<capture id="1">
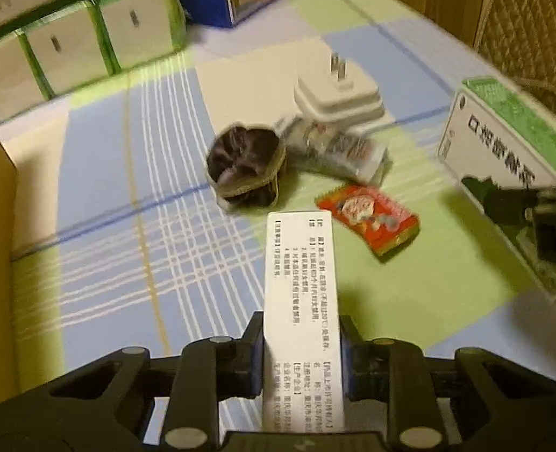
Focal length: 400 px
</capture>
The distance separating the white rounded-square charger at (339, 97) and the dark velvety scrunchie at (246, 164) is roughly 10.5 cm.
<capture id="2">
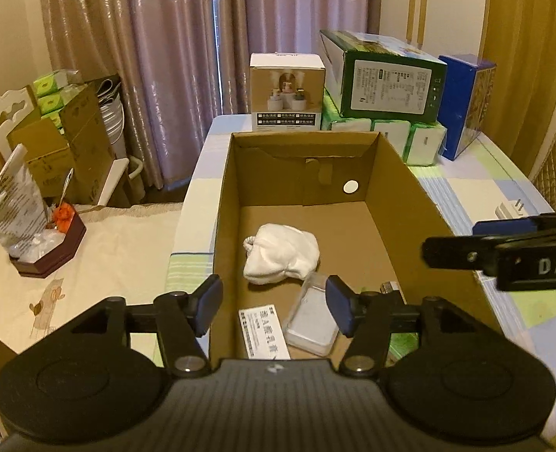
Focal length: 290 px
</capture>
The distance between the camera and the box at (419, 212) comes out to 29.6 cm.
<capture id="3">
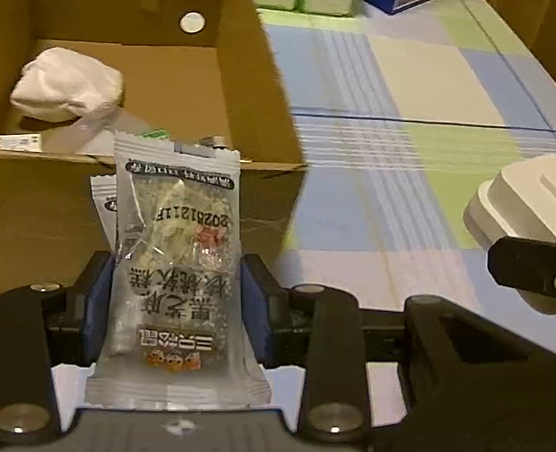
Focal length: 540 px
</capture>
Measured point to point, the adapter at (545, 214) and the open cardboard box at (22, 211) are 25.3 cm apart.
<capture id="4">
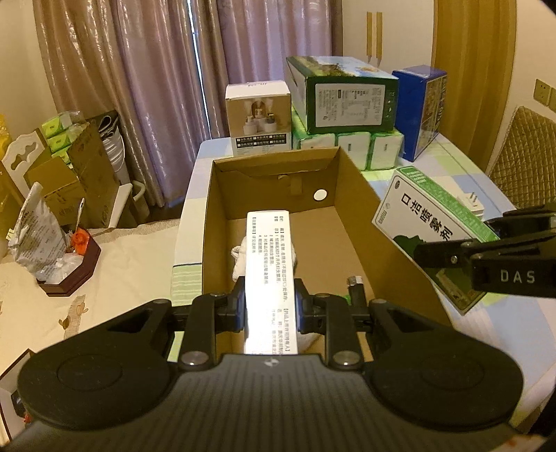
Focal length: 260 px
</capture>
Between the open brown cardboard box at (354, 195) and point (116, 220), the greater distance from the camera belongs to point (116, 220).
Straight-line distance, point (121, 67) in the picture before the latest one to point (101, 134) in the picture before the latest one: 11.6 cm.
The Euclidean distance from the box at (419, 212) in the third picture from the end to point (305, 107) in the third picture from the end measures 30.7 cm.
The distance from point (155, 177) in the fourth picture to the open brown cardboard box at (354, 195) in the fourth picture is 155.0 cm.
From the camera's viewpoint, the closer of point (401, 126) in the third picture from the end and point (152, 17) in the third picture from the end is point (401, 126) in the third picture from the end.
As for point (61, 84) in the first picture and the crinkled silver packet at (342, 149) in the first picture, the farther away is point (61, 84) in the first picture.
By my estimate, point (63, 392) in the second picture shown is 4.1 cm from the camera.
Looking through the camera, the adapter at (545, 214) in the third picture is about 19.2 cm away.
